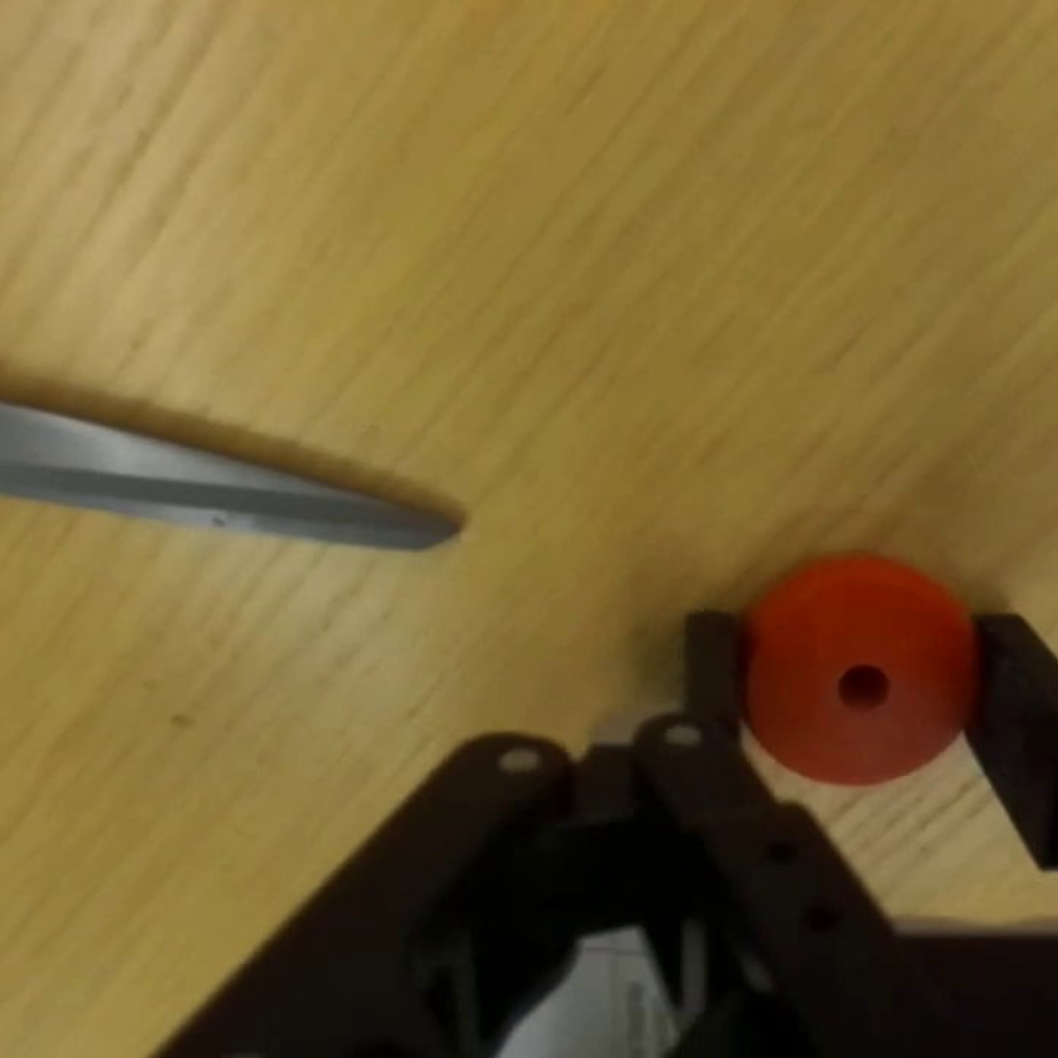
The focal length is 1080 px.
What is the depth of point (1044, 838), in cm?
14.2
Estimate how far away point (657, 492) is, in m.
0.16
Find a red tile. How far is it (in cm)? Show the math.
Location: (863, 735)
Opposite edges: (860, 554), (860, 785)
Apparent size = 785 − 554 = 231 px
Physical size ≈ 3.6 cm
Distance = focal length × physical size ÷ apparent size = 1080 × 3.6 ÷ 231 = 16.8 cm
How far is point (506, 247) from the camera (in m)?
0.15
